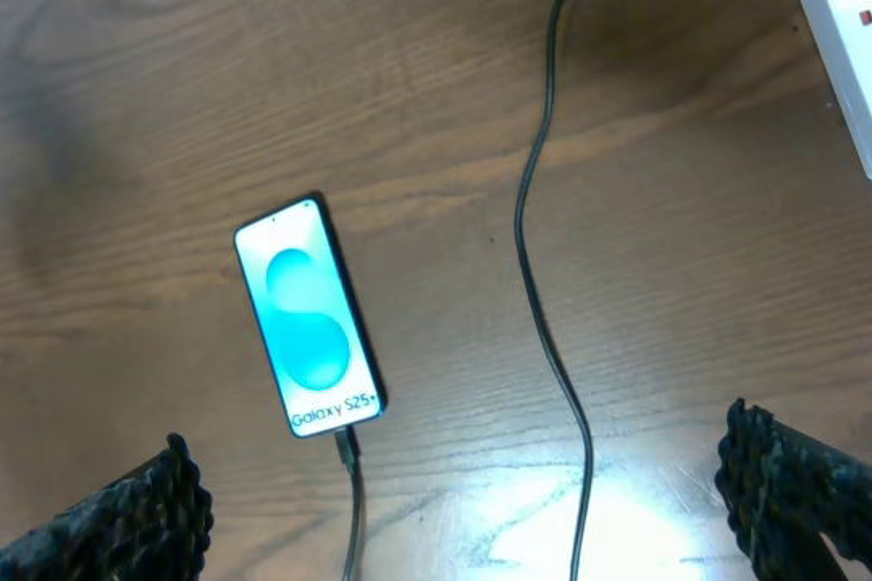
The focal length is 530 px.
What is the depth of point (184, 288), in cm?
40.1
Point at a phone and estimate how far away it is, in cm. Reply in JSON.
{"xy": [285, 242], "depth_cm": 36.8}
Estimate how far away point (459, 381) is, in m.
0.343
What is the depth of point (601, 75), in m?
0.318
